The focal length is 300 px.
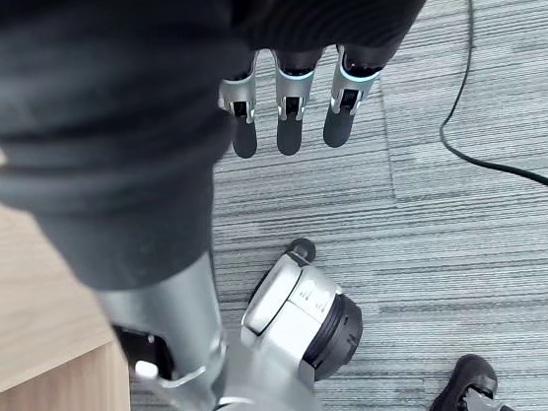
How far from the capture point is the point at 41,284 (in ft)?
1.39

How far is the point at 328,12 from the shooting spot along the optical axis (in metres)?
0.07

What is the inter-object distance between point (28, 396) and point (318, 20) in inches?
33.47

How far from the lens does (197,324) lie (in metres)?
0.07

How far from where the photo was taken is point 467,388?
0.51 meters

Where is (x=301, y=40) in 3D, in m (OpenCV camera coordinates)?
(0.007, -0.041, 0.077)

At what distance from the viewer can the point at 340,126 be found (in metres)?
0.18

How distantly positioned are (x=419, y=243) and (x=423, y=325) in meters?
0.15

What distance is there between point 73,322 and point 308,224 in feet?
1.50

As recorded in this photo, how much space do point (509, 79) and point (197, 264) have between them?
2.443ft

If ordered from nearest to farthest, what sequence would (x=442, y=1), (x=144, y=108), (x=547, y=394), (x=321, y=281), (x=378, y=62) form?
(x=144, y=108), (x=378, y=62), (x=321, y=281), (x=547, y=394), (x=442, y=1)

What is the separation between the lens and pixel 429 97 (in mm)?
610

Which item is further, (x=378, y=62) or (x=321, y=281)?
(x=321, y=281)

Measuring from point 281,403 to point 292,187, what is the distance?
49.8cm

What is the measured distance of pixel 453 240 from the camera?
1.894 feet

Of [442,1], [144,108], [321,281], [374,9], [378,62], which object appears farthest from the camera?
[442,1]

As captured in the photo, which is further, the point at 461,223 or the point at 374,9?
the point at 461,223

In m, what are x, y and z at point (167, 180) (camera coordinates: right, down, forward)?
(-0.017, -0.004, 0.048)

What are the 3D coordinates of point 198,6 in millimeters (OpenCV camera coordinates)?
(-12, -31, 46)

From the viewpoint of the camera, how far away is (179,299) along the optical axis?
0.06m

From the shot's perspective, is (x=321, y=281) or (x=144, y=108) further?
(x=321, y=281)

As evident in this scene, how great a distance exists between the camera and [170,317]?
64mm

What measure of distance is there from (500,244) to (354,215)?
0.26 meters
